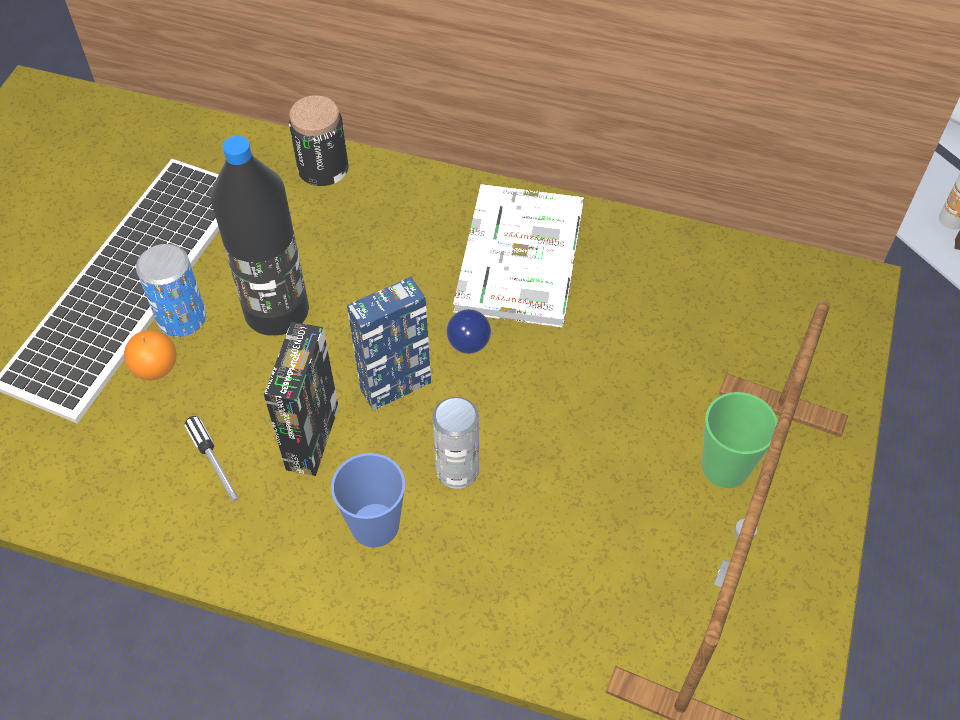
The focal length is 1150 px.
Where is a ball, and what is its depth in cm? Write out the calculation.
Position in the image: (468, 331)
Opposite edges: (469, 309), (469, 353)
Span in the image = 353 - 309 = 44 px
Real span ≈ 5.7 cm
Depth = focal length · real span / span in the image = 1150 · 5.7 / 44 = 149.0 cm
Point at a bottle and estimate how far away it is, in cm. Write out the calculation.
Position in the image: (259, 240)
Opposite edges: (223, 244), (292, 226)
Span in the image = √((292 - 223)² + (244 - 226)²) = 71 px
Real span ≈ 8.5 cm
Depth = focal length · real span / span in the image = 1150 · 8.5 / 71 = 137.7 cm
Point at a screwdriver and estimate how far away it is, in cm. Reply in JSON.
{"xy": [207, 448], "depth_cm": 142.1}
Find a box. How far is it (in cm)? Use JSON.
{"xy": [302, 398], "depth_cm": 129.2}
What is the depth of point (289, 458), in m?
1.39
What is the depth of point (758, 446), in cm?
135.5
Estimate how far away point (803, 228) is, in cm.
183.8
